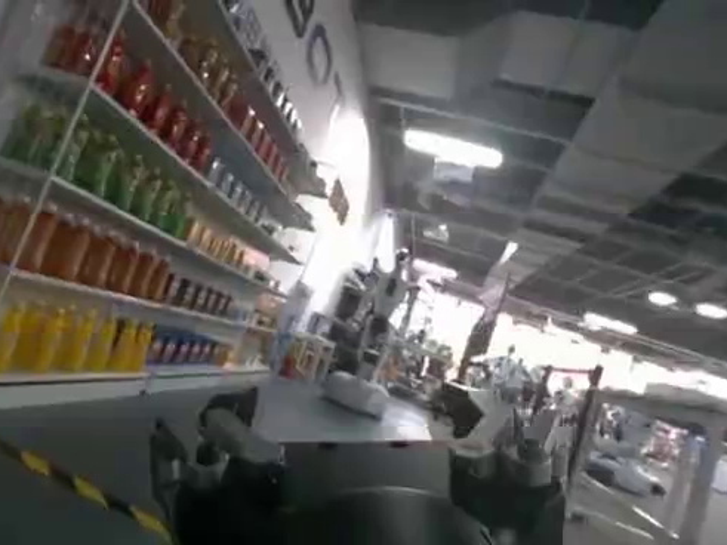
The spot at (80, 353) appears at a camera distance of 177 centimetres.
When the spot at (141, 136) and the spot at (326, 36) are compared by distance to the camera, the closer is the spot at (141, 136).
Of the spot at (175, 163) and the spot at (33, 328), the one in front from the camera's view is the spot at (33, 328).
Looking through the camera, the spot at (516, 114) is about 553 centimetres away.
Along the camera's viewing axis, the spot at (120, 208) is 175 centimetres out.
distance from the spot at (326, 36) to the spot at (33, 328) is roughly 338 centimetres
